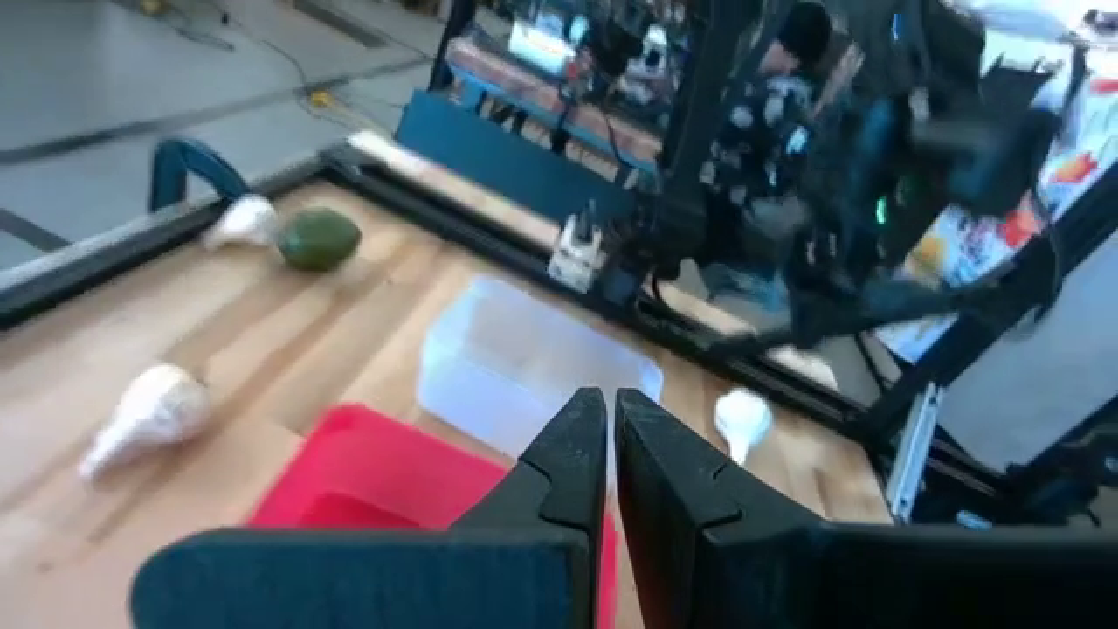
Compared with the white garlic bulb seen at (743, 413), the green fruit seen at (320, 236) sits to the left in the photo.
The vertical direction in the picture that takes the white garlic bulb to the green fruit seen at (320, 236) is up.
